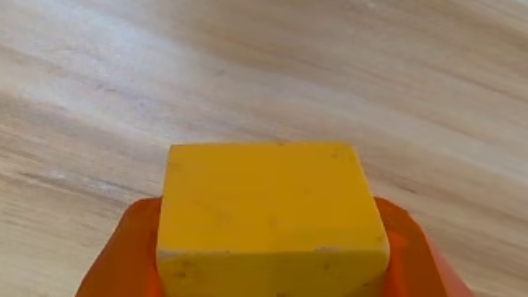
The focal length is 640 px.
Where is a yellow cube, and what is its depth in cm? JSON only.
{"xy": [272, 232], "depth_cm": 11.6}
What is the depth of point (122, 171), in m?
0.23
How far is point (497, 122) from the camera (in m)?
0.23
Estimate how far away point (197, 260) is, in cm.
11.4
